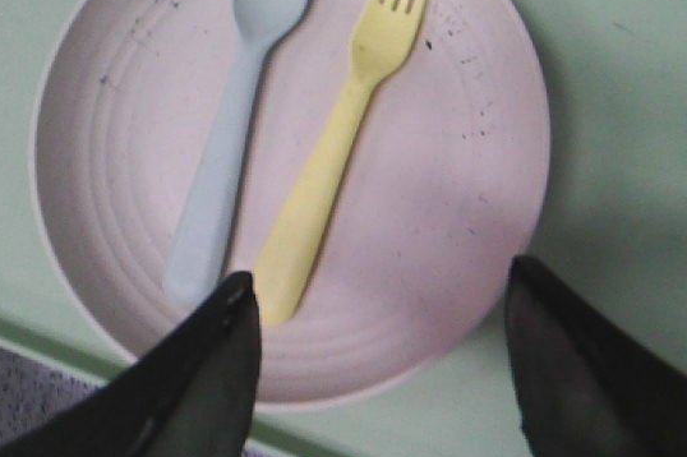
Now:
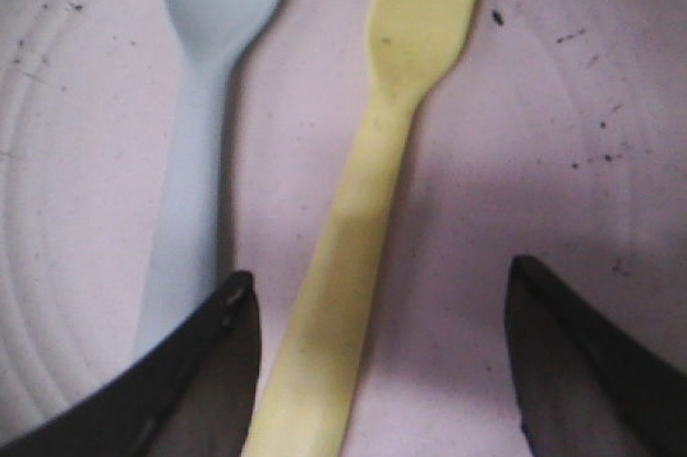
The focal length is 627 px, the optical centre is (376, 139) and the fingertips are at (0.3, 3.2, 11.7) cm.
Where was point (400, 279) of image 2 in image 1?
[351, 192]
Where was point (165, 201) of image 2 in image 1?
[214, 127]
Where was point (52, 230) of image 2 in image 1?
[136, 140]
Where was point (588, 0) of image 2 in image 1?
[479, 40]
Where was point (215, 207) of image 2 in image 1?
[245, 134]
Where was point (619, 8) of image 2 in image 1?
[495, 45]
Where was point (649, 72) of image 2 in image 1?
[507, 83]
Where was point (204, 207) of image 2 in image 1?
[239, 133]
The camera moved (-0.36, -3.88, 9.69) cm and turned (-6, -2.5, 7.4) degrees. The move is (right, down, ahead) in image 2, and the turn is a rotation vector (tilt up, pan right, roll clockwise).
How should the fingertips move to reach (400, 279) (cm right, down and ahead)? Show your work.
Match in image 1: (351, 192)
Lens distortion: small
Without the rotation = (351, 192) rotated by (6, 2.5, -7.4) degrees = (381, 127)
Shift in y = 127 - 279 = -152 px
Pixels from centre = 127 - 139 = -12 px
Depth = (focal length * move down - pixels from centre * move ahead) / shift = (627 * (-3.88) - (-12) * 9.69) / (-152) = (-2432.76 - (-116.28)) / (-152) = -2316.48 / (-152) = 15.2 cm
Right of the camera = (x - centre x) * depth / focal length = (400 - 376) * 15.2 / 627 = 0.6 cm
Down from the camera = (y - centre y) * depth / focal length = (279 - 139) * 15.2 / 627 = 3.4 cm
From the fingertips = (right, down, depth) - fingertips = (0.6, 3.4, 15.2) - (0.3, 3.2, 11.7) = (0.3, 0.2, 3.5) cm
Between the fingers? no
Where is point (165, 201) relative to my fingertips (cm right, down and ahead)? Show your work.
Match in image 1: (214, 127)
Lens distortion: small
Without the rotation = (214, 127) rotated by (6, 2.5, -7.4) degrees = (238, 81)
Shift in y = 81 - 201 = -120 px
Pixels from centre = 81 - 139 = -58 px
Depth = (focal length * move down - pixels from centre * move ahead) / shift = (627 * (-3.88) - (-58) * 9.69) / (-120) = (-2432.76 - (-562.02)) / (-120) = -1870.74 / (-120) = 15.6 cm
Right of the camera = (x - centre x) * depth / focal length = (165 - 376) * 15.6 / 627 = -5.2 cm
Down from the camera = (y - centre y) * depth / focal length = (201 - 139) * 15.6 / 627 = 1.5 cm
From the fingertips = (right, down, depth) - fingertips = (-5.2, 1.5, 15.6) - (0.3, 3.2, 11.7) = (-5.5, -1.7, 3.9) cm
Between the fingers? no
